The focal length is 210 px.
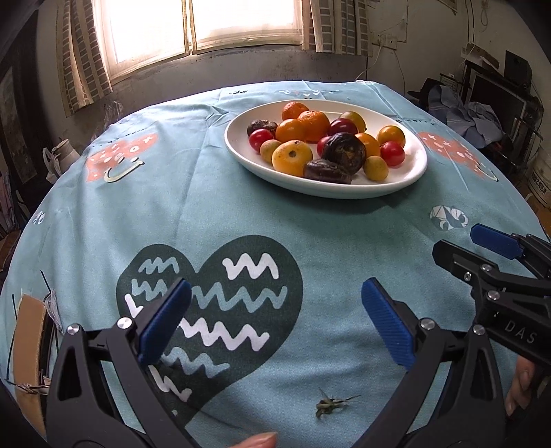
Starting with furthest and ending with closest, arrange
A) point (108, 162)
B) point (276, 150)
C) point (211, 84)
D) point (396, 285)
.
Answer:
point (211, 84) > point (108, 162) > point (276, 150) > point (396, 285)

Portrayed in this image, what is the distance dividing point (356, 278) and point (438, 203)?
0.455 ft

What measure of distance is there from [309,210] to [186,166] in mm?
163

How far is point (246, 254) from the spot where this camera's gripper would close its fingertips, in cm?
3.6

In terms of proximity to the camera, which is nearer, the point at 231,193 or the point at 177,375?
the point at 177,375

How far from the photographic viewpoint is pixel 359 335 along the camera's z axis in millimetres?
111

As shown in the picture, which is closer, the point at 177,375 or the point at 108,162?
the point at 177,375

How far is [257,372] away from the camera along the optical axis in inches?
3.89

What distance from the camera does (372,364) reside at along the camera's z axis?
0.096m

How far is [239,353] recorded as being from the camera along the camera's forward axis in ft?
0.352

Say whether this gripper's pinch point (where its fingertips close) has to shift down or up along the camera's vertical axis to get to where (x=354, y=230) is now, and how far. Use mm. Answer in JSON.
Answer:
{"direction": "up", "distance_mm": 25}

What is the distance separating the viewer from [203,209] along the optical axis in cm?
19.3

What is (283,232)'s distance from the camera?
17.0cm

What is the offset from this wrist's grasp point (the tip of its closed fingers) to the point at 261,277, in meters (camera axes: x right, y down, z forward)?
(-0.009, 0.006, 0.014)

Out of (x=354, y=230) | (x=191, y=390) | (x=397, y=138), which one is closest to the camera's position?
(x=191, y=390)

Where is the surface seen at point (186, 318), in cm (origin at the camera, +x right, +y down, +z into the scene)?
(-6.0, 6.7, 12.2)

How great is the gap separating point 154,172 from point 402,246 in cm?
28.8

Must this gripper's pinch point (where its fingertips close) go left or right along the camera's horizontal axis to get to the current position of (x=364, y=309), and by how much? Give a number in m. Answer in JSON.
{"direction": "right", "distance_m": 0.059}

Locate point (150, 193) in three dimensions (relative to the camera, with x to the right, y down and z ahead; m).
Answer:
(-0.142, -0.028, 0.211)

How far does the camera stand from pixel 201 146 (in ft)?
0.905

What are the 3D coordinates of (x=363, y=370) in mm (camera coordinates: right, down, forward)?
(53, 91, 95)

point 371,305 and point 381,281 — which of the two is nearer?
point 371,305

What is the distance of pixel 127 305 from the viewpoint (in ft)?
0.405

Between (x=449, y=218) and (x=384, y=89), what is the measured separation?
51.5cm

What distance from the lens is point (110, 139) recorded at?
36.1 cm

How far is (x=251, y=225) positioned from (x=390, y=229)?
0.120 m

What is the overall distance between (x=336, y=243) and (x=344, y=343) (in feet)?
0.255
